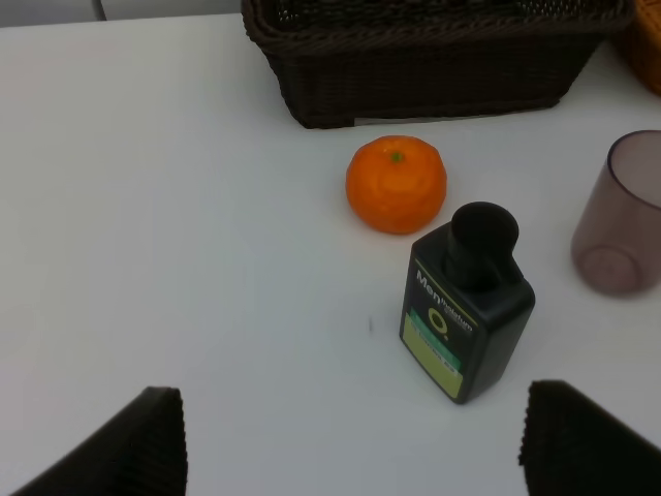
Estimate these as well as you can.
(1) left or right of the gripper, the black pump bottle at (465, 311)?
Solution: right
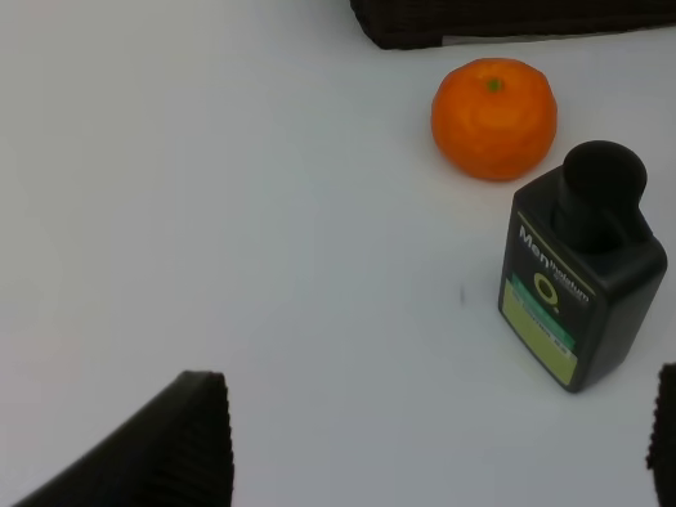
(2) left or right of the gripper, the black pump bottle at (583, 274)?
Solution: right
